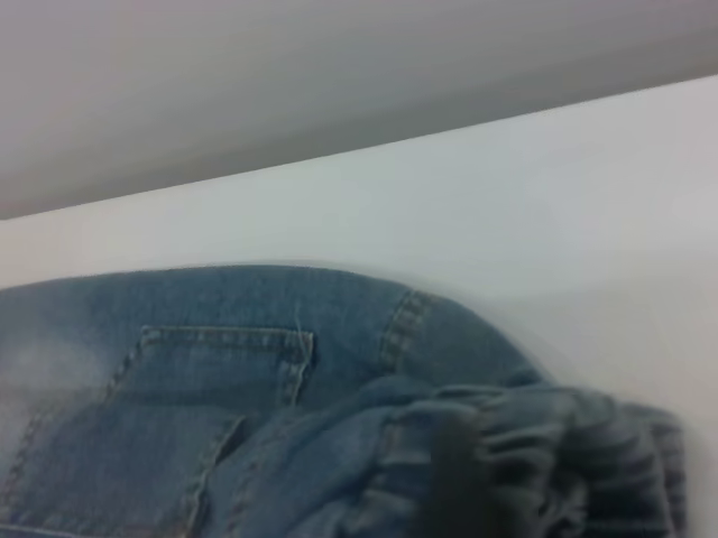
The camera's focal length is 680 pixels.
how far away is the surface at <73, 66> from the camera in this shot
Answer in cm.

Relative to the camera, the surface at <73, 66> sits at a depth of 37.9 centimetres.

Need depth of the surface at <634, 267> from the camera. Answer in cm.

The depth of the surface at <634, 267> is 21.4 centimetres.

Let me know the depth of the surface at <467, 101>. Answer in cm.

The camera depth at the surface at <467, 101> is 36.9 centimetres.

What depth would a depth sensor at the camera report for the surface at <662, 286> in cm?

The distance from the camera to the surface at <662, 286> is 20.7 centimetres.

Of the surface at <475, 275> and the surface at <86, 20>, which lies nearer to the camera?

Between the surface at <86, 20> and the surface at <475, 275>, the nearer to the camera turns out to be the surface at <475, 275>.

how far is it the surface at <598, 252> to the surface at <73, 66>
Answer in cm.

The distance separating the surface at <598, 252> and the surface at <73, 66> is roughly 30.1 centimetres.

